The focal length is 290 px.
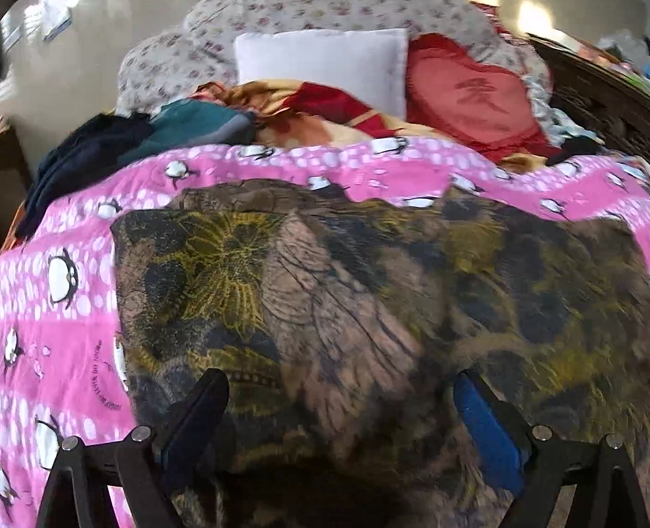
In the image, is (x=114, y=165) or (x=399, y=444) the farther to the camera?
(x=114, y=165)

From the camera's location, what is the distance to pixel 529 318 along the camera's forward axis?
0.146 m

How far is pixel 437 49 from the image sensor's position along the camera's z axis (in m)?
0.571

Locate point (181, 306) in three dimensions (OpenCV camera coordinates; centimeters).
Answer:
(-8.0, 2.2, 14.6)

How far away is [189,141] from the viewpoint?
1.283ft

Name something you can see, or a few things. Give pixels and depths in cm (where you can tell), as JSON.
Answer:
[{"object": "quilt", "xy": [61, 331]}, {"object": "garment", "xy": [381, 312], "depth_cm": 14.8}]

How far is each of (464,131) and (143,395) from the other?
0.716 metres

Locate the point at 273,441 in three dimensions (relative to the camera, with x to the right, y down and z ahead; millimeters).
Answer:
(-25, 81, 114)

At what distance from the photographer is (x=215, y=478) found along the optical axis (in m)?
0.100

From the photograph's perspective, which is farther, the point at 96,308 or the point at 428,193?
the point at 428,193

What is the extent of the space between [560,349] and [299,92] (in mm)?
538

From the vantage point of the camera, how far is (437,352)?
143 millimetres

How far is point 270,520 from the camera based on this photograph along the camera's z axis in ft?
0.295

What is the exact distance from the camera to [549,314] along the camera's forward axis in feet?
0.479

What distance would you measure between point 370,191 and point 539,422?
0.288 meters

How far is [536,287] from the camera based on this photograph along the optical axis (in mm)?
151

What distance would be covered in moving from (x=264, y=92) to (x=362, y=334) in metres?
0.541

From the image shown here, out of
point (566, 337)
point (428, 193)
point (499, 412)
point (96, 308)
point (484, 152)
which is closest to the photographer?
point (499, 412)
